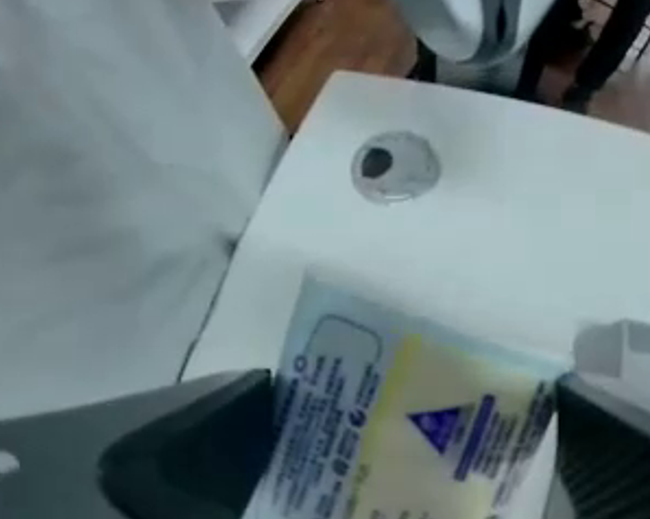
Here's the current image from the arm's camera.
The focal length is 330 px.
Pixel column 607, row 240 vs the small round disc at pixel column 393, row 166, which is nearer the lens? Tell me briefly. It's pixel column 607, row 240.
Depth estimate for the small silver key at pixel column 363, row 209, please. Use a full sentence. I don't see the small silver key anywhere in the frame.
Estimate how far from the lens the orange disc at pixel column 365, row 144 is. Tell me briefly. I don't see any orange disc in this image.
